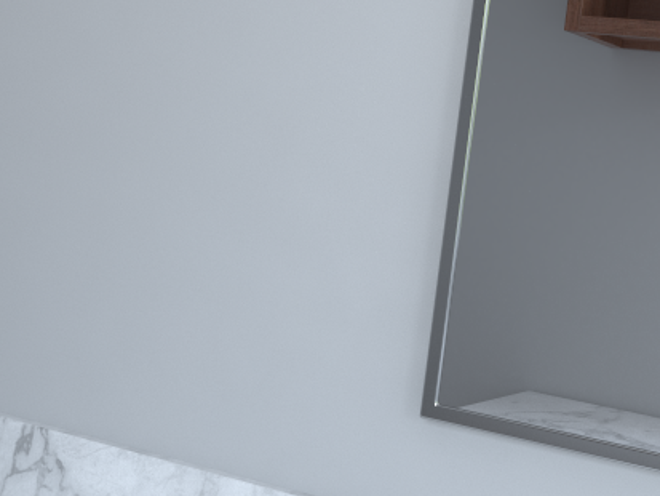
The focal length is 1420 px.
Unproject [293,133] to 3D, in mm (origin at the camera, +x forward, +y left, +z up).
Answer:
(1571, 41, 127)

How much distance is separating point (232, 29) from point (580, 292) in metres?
0.52

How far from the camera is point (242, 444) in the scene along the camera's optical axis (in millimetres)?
1605

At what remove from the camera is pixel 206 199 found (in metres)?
1.63

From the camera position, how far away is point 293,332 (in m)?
1.57

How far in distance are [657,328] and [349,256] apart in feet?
1.17

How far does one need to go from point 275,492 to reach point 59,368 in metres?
0.34

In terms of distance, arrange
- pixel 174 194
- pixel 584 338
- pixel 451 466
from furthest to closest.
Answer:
1. pixel 174 194
2. pixel 451 466
3. pixel 584 338

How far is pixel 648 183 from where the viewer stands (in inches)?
52.8

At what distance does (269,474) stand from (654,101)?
59cm

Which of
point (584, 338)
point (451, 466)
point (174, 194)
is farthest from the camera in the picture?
point (174, 194)

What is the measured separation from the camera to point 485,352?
1.43 metres

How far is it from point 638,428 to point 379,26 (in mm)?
502

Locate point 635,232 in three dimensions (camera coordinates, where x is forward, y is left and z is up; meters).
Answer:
(1.35, -0.29, 0.01)

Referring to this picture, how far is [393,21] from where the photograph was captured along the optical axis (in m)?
1.51

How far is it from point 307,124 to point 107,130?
0.28 meters

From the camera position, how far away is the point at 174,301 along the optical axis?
1.65m

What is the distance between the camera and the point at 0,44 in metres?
1.79

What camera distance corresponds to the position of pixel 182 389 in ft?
5.40

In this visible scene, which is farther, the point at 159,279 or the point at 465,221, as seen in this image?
the point at 159,279

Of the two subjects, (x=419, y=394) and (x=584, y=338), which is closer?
(x=584, y=338)

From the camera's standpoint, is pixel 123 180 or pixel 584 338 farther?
pixel 123 180

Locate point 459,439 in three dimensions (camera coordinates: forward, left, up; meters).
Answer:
(1.47, -0.13, -0.19)
